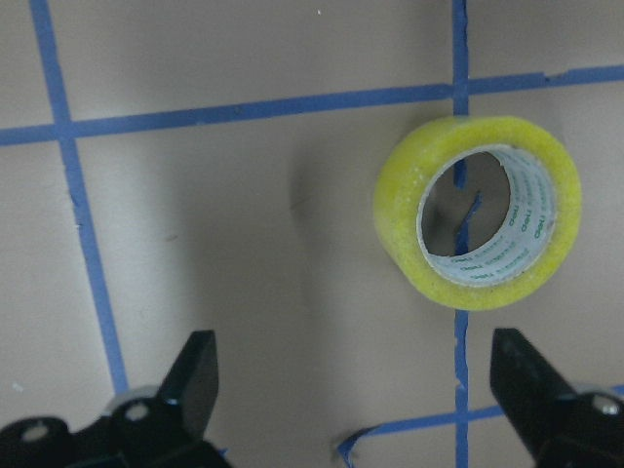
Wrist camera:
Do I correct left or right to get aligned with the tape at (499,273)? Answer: From what I can see, right.
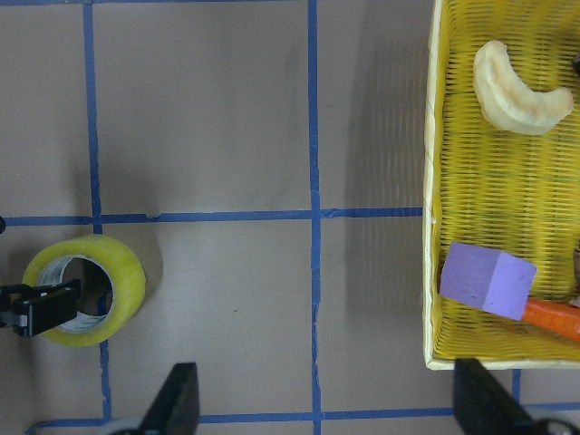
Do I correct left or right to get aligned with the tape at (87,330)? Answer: From what I can see, left.
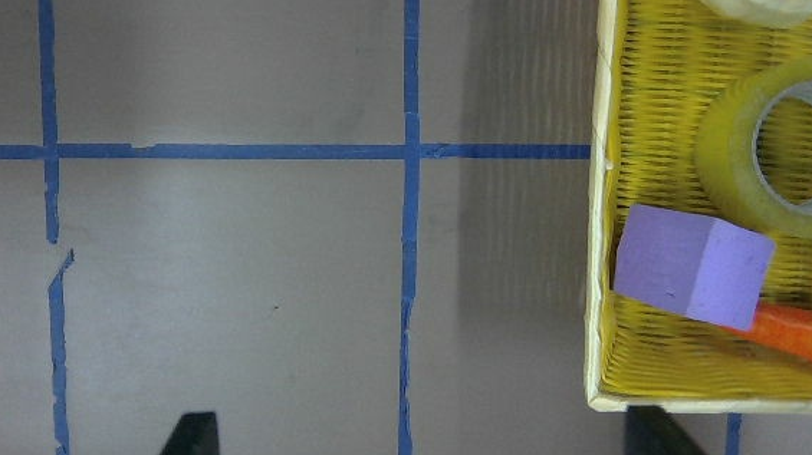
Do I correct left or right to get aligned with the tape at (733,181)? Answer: From what I can see, right.
